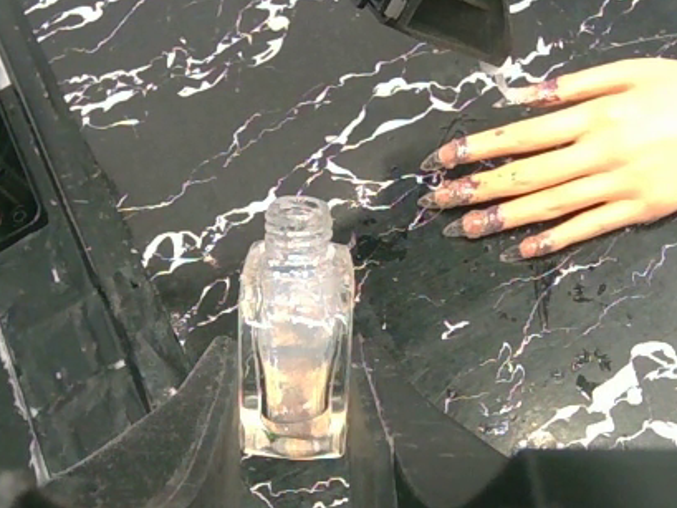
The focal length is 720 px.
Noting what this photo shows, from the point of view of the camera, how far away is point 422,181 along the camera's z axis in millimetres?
418

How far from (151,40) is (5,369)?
0.798ft

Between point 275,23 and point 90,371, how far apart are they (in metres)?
0.258

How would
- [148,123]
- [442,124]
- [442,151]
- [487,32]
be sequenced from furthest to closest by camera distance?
[148,123], [442,124], [442,151], [487,32]

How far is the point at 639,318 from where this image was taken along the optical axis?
1.199 feet

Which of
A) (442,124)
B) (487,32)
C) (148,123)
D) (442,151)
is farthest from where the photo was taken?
(148,123)

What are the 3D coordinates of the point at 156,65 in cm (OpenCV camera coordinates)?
(-12.6, -13.0, 48.9)

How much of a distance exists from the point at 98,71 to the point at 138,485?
1.551 ft

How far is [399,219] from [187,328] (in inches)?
5.33

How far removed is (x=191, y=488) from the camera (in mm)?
75

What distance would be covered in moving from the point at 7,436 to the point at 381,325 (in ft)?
0.720

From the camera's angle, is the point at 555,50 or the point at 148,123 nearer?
the point at 555,50

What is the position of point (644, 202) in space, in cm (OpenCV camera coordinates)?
(15.5, -2.6, 37.0)

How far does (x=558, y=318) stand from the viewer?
372 mm

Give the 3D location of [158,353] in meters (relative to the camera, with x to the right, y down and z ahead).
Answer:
(-0.104, 0.057, 0.407)

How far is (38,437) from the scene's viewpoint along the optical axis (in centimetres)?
39.3

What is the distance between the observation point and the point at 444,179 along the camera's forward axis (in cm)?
41.6

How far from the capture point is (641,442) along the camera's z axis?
0.342m

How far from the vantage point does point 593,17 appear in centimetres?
44.5

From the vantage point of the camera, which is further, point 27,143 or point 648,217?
point 27,143

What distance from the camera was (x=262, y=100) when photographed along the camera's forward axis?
1.515 ft

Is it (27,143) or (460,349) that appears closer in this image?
(460,349)

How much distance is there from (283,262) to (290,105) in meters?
0.344
